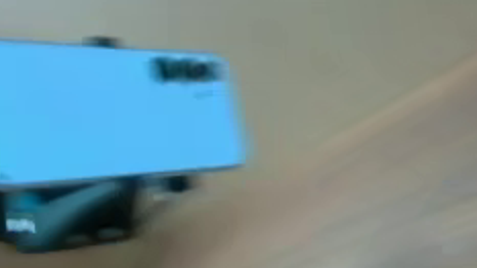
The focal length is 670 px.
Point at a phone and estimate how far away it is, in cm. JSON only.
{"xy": [80, 113], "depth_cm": 31.7}
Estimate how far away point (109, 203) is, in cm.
35.9
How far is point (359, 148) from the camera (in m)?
0.739
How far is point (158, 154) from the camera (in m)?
0.337
